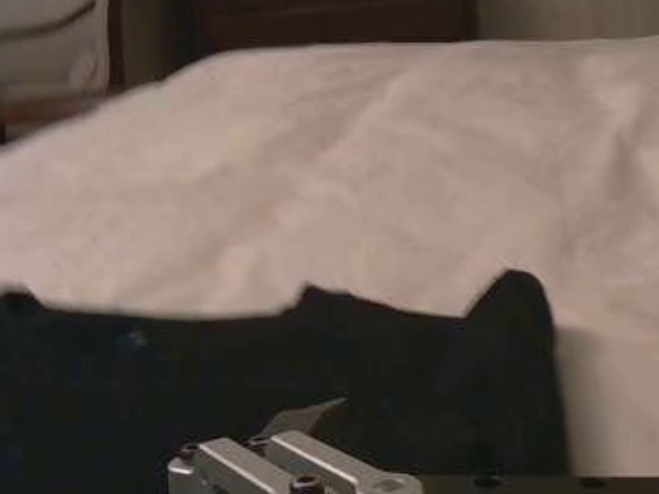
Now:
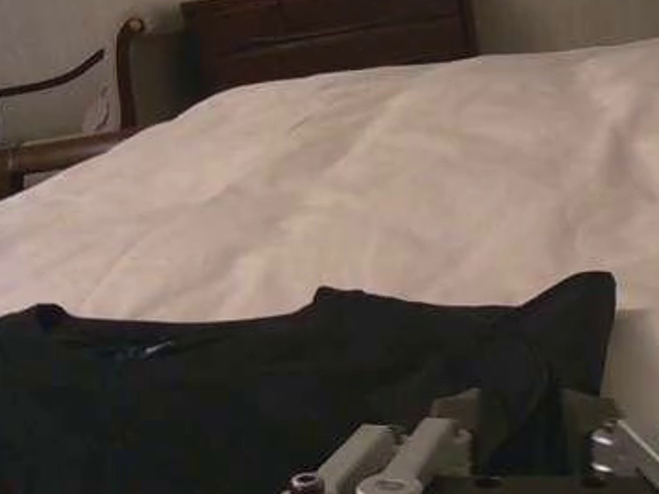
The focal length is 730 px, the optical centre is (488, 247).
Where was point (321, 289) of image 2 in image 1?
[309, 289]
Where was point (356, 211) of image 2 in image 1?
[350, 205]
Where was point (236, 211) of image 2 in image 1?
[225, 195]
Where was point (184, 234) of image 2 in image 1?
[170, 216]
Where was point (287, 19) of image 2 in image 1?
out of view
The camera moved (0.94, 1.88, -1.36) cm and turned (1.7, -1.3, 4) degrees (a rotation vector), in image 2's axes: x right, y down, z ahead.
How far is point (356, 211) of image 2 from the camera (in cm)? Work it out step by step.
Match in image 1: (350, 205)
Lens distortion: small
Corrected for the turn = (350, 205) rotated by (-1.7, 1.3, -4) degrees = (365, 236)
Shift in y = 236 - 211 = 25 px
Pixels from centre = 236 - 247 = -11 px
Depth = (focal length · move down - pixels from centre · move ahead) / shift = (730 · 1.88 - (-11) · (-1.36)) / 25 = (1372.4 - 14.96) / 25 = 1357.44 / 25 = 54.3 cm
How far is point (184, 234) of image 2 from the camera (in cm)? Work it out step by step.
Match in image 1: (170, 216)
Lens distortion: small
Corrected for the turn = (170, 216) rotated by (-1.7, 1.3, -4) degrees = (189, 259)
Shift in y = 259 - 234 = 25 px
Pixels from centre = 259 - 247 = 12 px
Depth = (focal length · move down - pixels from centre · move ahead) / shift = (730 · 1.88 - 12 · (-1.36)) / 25 = (1372.4 - (-16.32)) / 25 = 1388.72 / 25 = 55.5 cm
